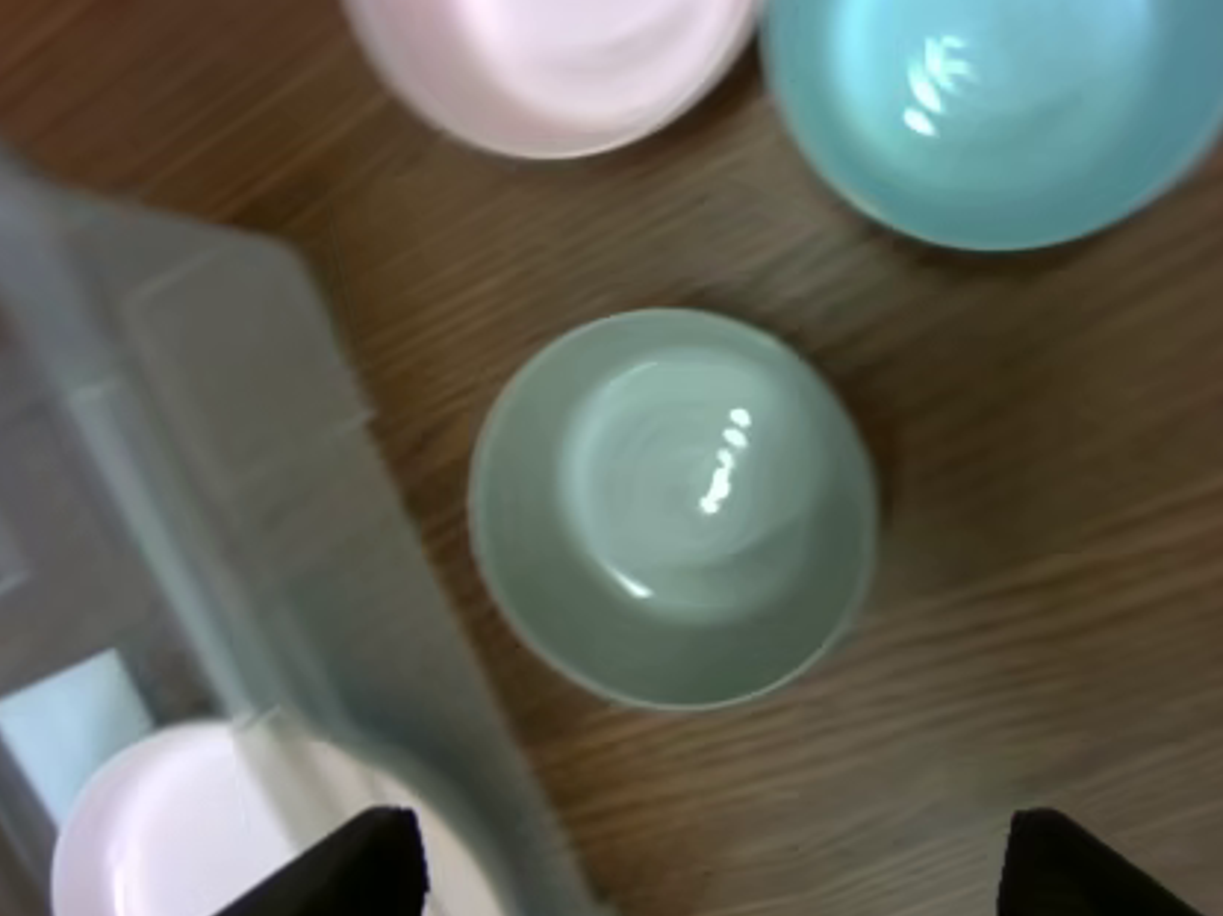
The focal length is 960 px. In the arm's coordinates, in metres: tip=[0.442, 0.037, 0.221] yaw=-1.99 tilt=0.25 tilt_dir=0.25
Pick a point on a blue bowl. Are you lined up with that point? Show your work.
Blue bowl: at (1003, 110)
Going straight down, the gripper lands at: (809, 462)
Gap right in the picture ≈ 0.054 m
Gap up in the picture ≈ 0.107 m
Picture right, in the arm's axes = (cos(yaw), sin(yaw)) = (cos(-1.99), sin(-1.99)) = (-0.407, -0.913)
Picture up, in the arm's axes = (-sin(yaw), cos(yaw)) = (0.913, -0.407)
Move = gap right × picture right + gap up × picture up = 0.054 × (-0.407, -0.913) + 0.107 × (0.913, -0.407) = (0.076, -0.093) m
New position = tip + move = (0.442, 0.037) + (0.076, -0.093) = (0.518, -0.056) m
Length of the move = √(0.076² + (-0.093)²) = 0.120 m
Lined up (within 0.02 m)? 0.120 ≥ 0.02, so no
